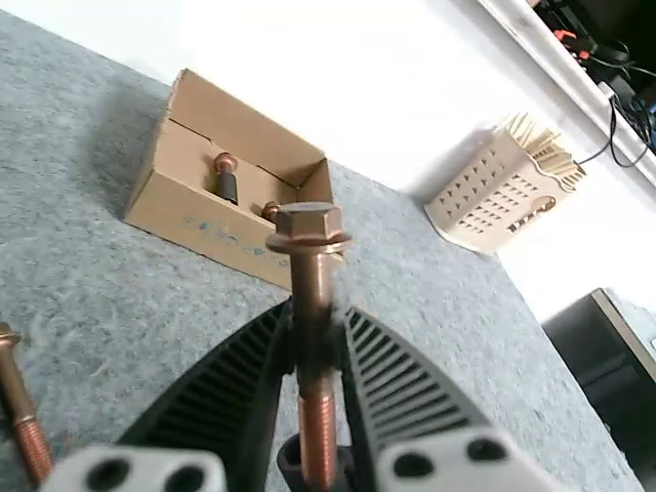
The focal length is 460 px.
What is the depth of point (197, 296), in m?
0.299
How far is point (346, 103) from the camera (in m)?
0.522
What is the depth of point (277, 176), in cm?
45.9
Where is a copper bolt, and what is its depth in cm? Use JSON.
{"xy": [310, 242], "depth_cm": 10.2}
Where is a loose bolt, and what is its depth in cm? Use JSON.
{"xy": [21, 411], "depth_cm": 18.9}
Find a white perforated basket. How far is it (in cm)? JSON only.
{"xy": [501, 191], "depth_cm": 60.8}
